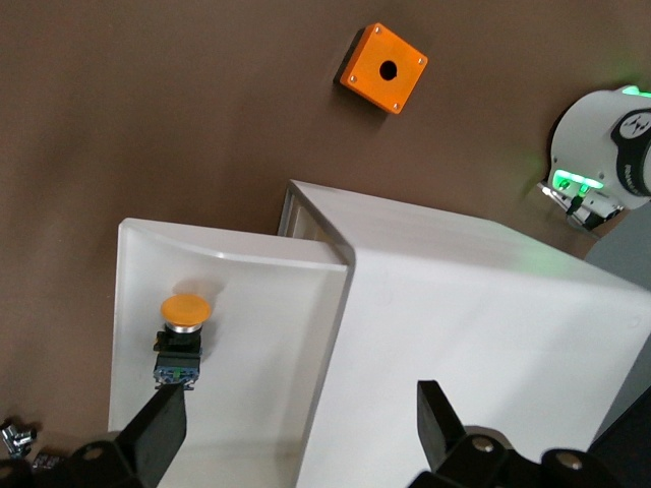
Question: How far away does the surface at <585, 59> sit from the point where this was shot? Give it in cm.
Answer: ~58.1 centimetres

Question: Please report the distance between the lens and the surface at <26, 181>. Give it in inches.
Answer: ~18.1 inches

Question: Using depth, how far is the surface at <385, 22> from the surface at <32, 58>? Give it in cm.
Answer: ~40.4 centimetres

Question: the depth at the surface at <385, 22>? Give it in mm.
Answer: ~492 millimetres

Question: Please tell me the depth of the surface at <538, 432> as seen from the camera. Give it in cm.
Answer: ~42.3 centimetres

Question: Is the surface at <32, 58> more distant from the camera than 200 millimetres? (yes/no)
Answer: yes

